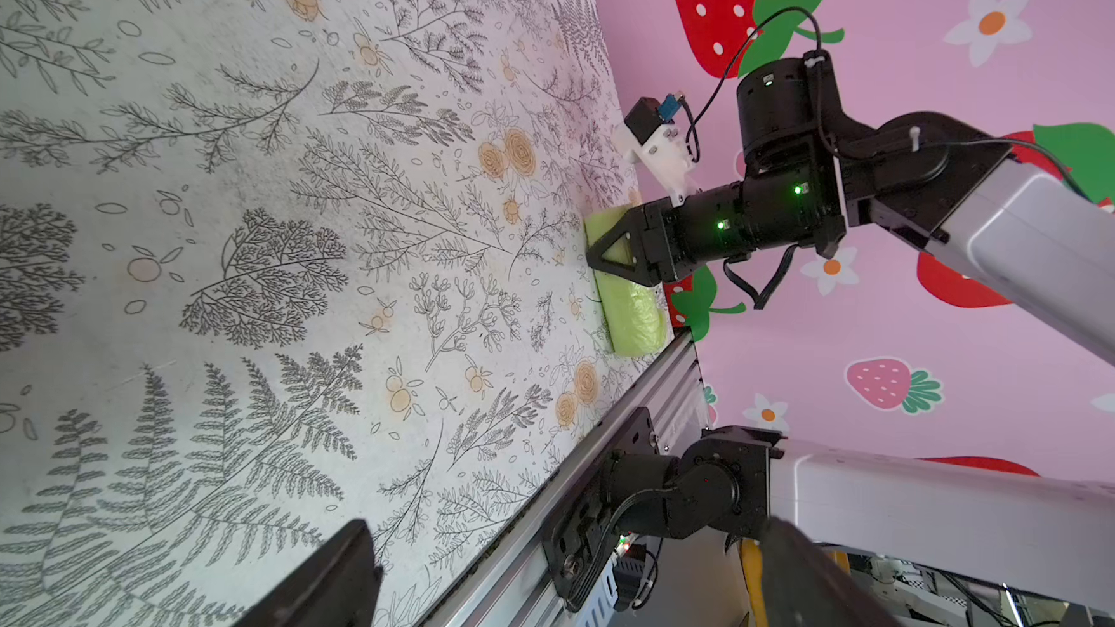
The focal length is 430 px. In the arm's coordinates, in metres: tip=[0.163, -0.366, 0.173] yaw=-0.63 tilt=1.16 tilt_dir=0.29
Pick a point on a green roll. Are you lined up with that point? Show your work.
Green roll: at (631, 308)
Where the gripper would land, going straight down: (270, 498)
Gap right in the picture ≈ 0.278 m
Gap up in the picture ≈ 0.146 m
Picture right, in the arm's axes = (cos(yaw), sin(yaw)) = (cos(-0.63), sin(-0.63)) = (0.808, -0.589)
Picture up, in the arm's axes = (-sin(yaw), cos(yaw)) = (0.589, 0.808)
Move = gap right × picture right + gap up × picture up = 0.278 × (0.808, -0.589) + 0.146 × (0.589, 0.808) = (0.311, -0.046) m
New position = tip + move = (0.163, -0.366) + (0.311, -0.046) = (0.474, -0.412) m
Distance to move = √(0.311² + (-0.046)²) = 0.314 m
Lined up (within 0.02 m)? 0.314 ≥ 0.02, so no
